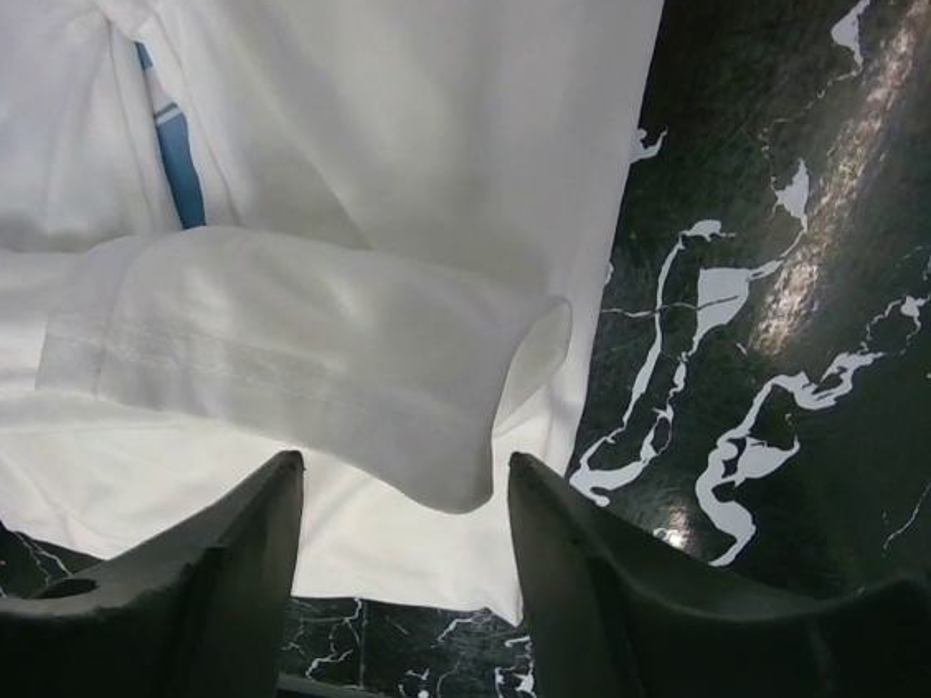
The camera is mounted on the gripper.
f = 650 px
* **fingertips → the white cloth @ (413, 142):** 7 centimetres
